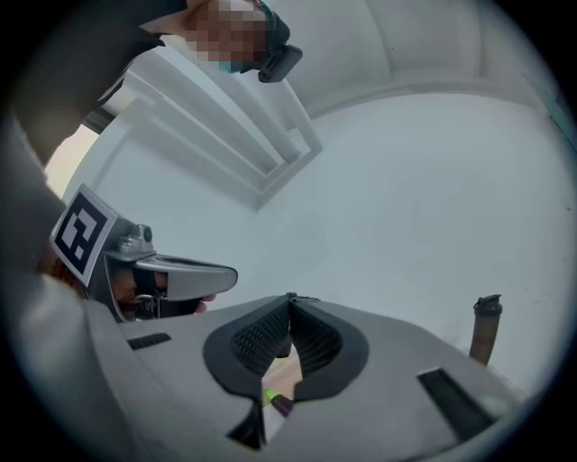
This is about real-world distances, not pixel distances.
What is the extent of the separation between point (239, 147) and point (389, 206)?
1.102 meters

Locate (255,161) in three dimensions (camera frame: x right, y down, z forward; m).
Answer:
(-0.299, -0.590, 1.098)

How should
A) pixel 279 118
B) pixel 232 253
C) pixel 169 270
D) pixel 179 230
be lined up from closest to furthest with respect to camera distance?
pixel 169 270, pixel 179 230, pixel 232 253, pixel 279 118

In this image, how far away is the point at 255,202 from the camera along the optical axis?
1076 millimetres

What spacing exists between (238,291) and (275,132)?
1.109m

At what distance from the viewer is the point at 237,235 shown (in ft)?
2.941

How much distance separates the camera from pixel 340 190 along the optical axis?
0.731 meters

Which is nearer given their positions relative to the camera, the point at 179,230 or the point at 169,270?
the point at 169,270

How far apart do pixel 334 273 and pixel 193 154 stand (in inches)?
40.45

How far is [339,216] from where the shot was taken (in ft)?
2.247

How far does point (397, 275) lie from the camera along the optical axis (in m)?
0.454

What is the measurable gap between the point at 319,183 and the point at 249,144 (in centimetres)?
64.9

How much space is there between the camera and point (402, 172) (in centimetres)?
56.1

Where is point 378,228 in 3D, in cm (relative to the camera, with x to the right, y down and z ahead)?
(40.3, 0.0, 55.8)

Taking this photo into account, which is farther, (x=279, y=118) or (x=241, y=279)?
(x=279, y=118)

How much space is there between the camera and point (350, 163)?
75.0cm

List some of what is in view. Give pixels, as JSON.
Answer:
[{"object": "bottle", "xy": [487, 329]}, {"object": "eggplant", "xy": [279, 403]}]

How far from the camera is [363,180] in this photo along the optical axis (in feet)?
2.206
